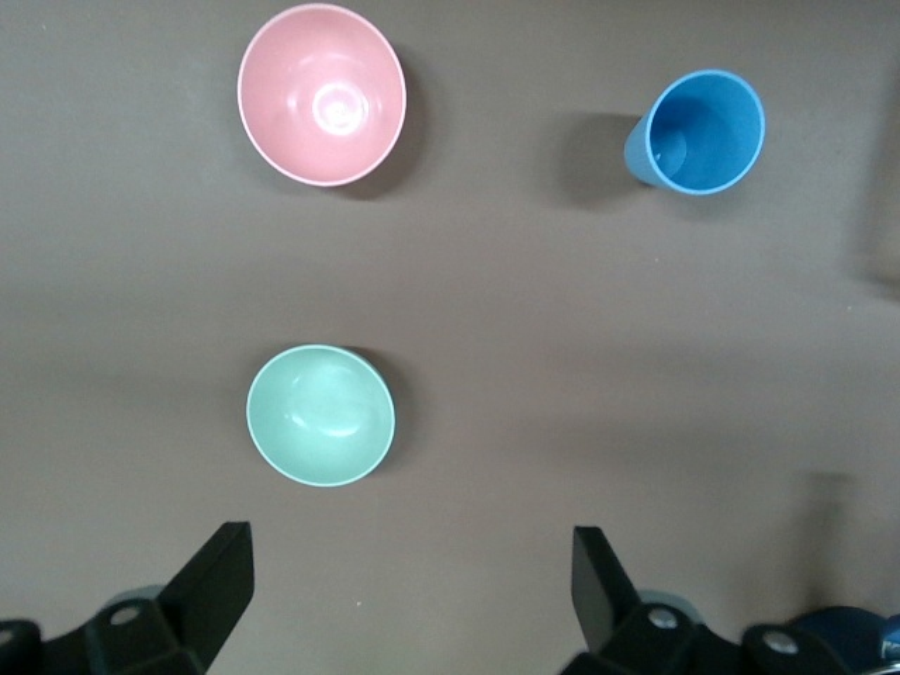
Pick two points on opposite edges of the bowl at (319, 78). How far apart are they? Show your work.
Real size: about 13.5 cm
Opposite edges: (238, 94), (405, 94)
Apparent size = 405 - 238 = 167 px
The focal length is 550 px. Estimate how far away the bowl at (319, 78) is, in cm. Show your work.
Depth = focal length * real size / apparent size = 550 * 13.5 / 167 = 44.5 cm
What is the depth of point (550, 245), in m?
0.506
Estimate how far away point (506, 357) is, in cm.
53.0
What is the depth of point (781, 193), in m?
0.489
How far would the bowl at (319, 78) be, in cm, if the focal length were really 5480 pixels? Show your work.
Depth = focal length * real size / apparent size = 5480 * 13.5 / 167 = 443.0 cm
